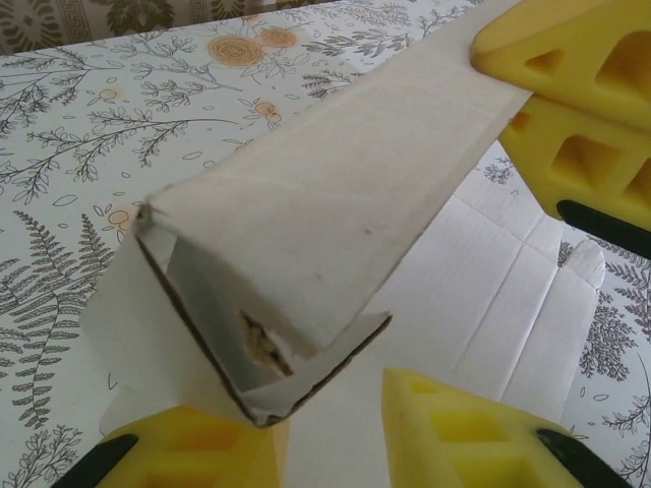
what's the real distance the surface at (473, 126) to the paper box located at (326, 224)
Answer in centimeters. about 3.4 cm
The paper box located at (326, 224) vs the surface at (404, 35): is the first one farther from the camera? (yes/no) no
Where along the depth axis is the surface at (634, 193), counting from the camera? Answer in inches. about 3.1 in
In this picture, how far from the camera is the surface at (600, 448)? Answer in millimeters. about 178 mm
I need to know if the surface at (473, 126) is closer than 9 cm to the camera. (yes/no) yes
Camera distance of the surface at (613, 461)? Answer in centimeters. about 17.6 cm
